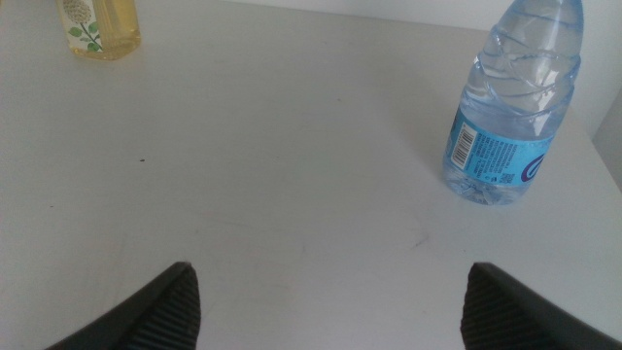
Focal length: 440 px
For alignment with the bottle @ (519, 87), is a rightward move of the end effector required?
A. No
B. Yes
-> B
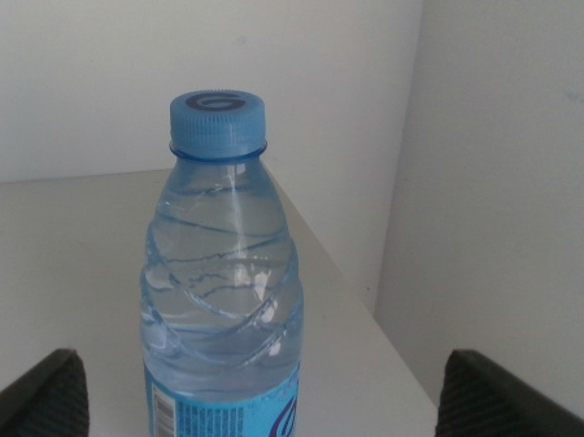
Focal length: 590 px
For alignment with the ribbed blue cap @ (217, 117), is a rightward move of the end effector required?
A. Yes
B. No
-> B
